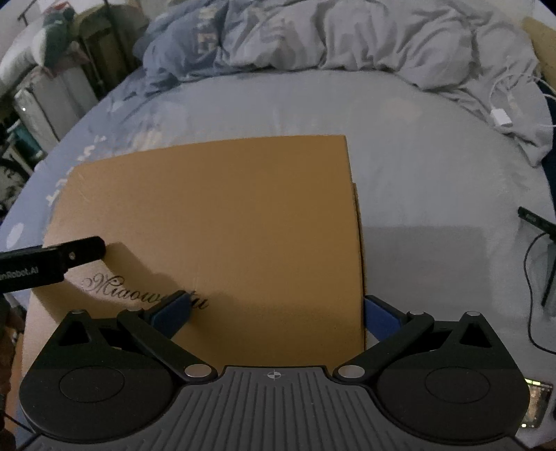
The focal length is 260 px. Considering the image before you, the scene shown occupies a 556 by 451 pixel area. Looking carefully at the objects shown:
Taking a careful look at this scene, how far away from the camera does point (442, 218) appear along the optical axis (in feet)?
1.083

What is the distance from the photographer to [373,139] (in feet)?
1.436

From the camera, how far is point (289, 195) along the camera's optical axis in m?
0.153

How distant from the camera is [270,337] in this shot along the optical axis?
0.117 meters

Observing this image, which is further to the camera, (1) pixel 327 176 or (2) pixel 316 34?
(2) pixel 316 34

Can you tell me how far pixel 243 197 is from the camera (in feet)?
0.510

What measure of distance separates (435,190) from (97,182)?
0.444m

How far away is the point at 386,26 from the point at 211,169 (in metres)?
0.735

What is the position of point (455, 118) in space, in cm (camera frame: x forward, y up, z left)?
(46.7, 27.3, -42.8)

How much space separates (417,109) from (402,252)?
39.2 cm

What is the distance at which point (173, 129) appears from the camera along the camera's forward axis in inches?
20.93

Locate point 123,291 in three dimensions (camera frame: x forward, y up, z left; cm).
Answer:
(13.4, -3.5, 9.0)

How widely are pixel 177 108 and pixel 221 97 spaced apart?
12.0cm

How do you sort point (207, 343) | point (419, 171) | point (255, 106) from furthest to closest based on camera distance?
1. point (255, 106)
2. point (419, 171)
3. point (207, 343)

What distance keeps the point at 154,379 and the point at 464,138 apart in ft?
2.046

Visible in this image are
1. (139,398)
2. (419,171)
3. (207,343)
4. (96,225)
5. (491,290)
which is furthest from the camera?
(419,171)

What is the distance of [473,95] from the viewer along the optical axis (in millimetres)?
474

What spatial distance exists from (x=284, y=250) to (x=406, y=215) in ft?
0.906

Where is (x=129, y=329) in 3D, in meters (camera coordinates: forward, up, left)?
(0.072, -0.031, 0.047)

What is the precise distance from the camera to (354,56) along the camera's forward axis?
0.584 meters

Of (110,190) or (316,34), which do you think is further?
(316,34)

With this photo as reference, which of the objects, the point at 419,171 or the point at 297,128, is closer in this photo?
the point at 419,171

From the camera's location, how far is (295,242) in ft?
0.456
